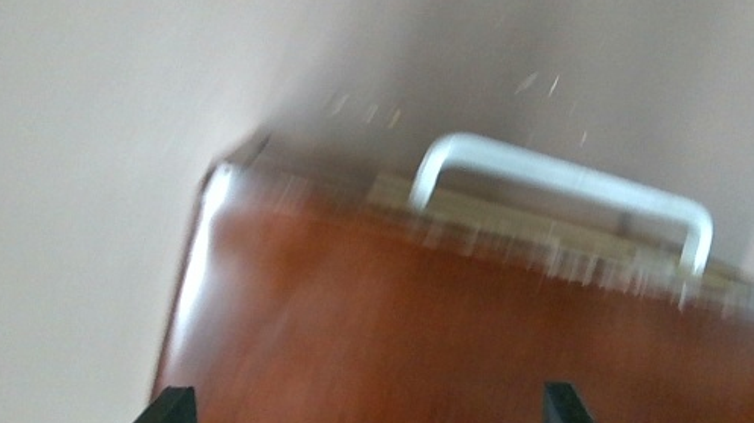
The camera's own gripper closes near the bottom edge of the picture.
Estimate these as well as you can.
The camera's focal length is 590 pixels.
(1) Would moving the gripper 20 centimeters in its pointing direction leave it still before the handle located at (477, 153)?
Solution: no
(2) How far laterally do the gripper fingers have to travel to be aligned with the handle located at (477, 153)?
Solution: 4.5 centimeters to the right
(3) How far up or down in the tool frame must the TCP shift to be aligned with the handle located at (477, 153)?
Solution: 6.5 centimeters up
